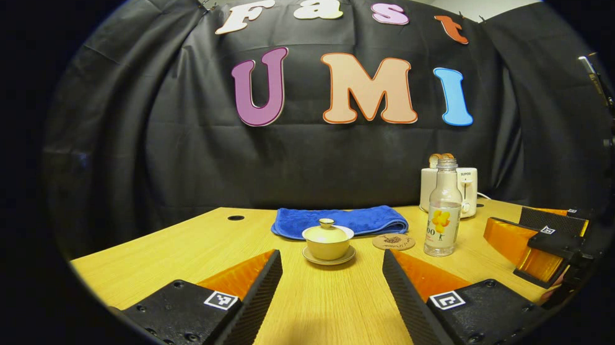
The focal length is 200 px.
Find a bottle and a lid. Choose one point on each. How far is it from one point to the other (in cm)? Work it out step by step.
Bottle: at (444, 196), depth ≈ 28.7 cm
Lid: at (323, 234), depth ≈ 29.9 cm
Difference across the image ≈ 21.0 cm
Depth difference = 29.9 − 28.7 = 1.2 cm
Straight-line distance = √(difference across the image² + depth difference²) = √(21.0² + 1.2²) = 21.0 cm
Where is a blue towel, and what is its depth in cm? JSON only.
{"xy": [375, 220], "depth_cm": 48.3}
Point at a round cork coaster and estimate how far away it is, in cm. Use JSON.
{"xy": [397, 242], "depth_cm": 37.4}
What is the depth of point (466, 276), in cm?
20.3
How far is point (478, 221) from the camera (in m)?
0.43
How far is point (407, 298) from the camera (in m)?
0.08
